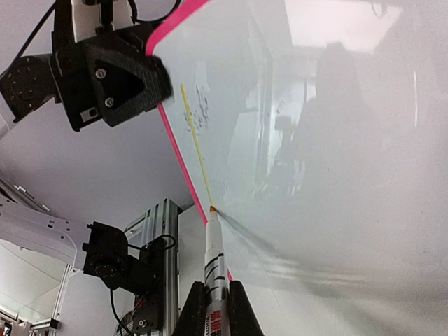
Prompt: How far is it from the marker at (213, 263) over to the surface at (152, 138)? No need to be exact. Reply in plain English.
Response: The actual distance between the marker at (213, 263) and the surface at (152, 138) is close to 15 inches.

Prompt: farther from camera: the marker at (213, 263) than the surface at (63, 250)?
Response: No.

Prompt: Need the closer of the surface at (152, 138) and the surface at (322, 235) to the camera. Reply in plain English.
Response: In the depth comparison of the surface at (152, 138) and the surface at (322, 235), the closer one is the surface at (322, 235).

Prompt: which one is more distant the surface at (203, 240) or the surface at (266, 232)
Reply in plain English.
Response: When the surface at (203, 240) and the surface at (266, 232) are compared by camera distance, the farther is the surface at (203, 240).

